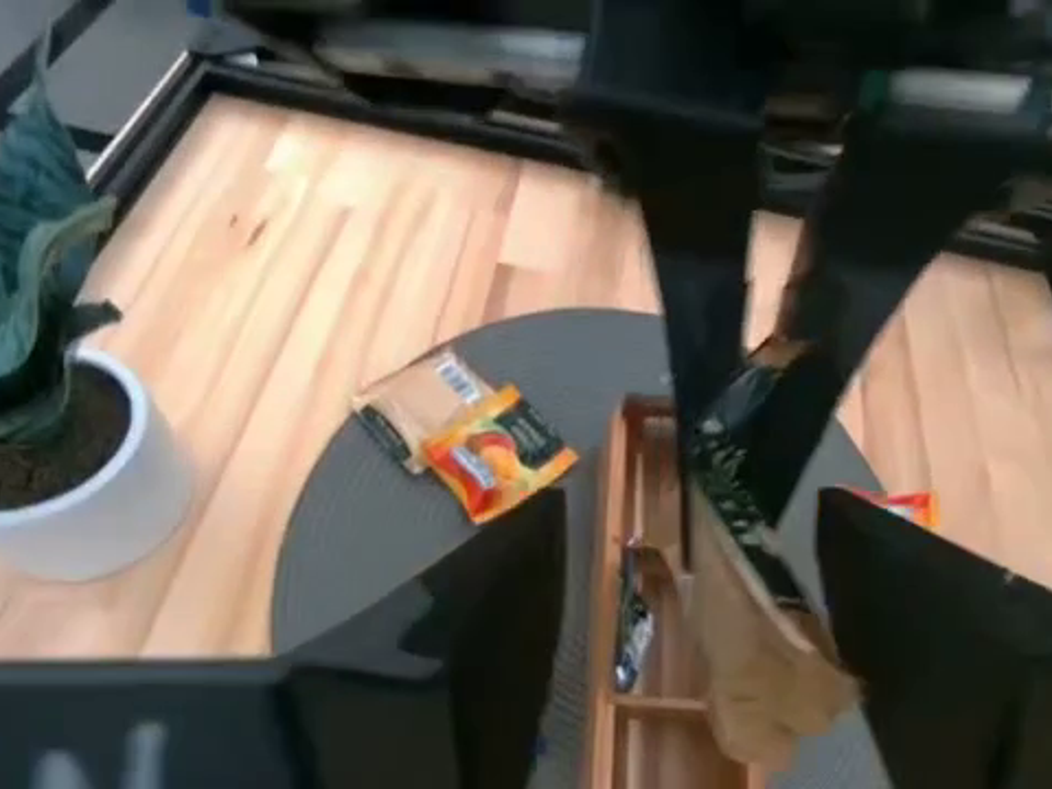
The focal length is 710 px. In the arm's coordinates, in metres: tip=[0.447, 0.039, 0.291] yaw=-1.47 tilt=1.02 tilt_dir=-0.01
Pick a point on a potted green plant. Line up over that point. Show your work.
Potted green plant: at (58, 474)
Spot straight below the gripper: (695, 524)
Error right in the picture ≈ -0.230 m
Error up in the picture ≈ 0.113 m
Picture right, in the arm's axes = (cos(yaw), sin(yaw)) = (cos(-1.47), sin(-1.47)) = (0.101, -0.995)
Picture up, in the arm's axes = (-sin(yaw), cos(yaw)) = (0.995, 0.101)
Move = error right × picture right + error up × picture up = -0.230 × (0.101, -0.995) + 0.113 × (0.995, 0.101) = (0.089, 0.240) m
Goal = tip + move = (0.447, 0.039) + (0.089, 0.240) = (0.536, 0.279) m
Distance to move = √(0.089² + 0.240²) = 0.256 m
Lined up before the move (within 0.02 m)? 0.256 ≥ 0.02, so no
